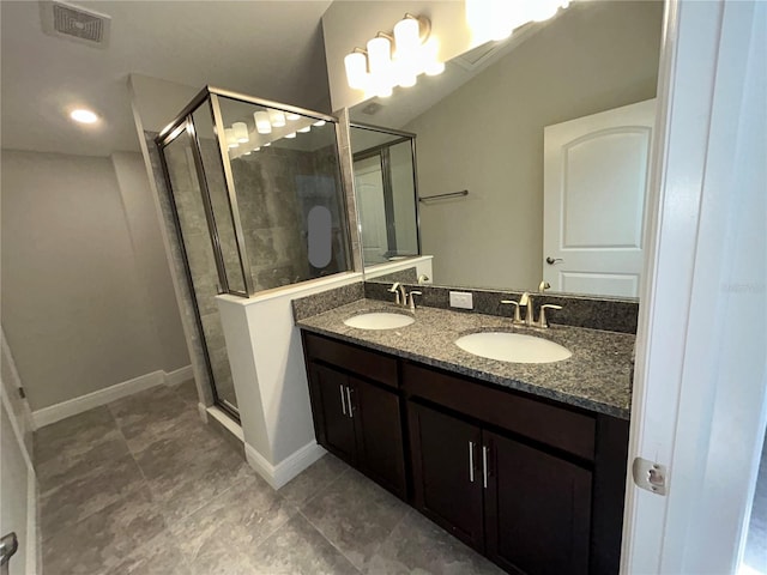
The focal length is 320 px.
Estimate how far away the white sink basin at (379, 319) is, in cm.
175.5
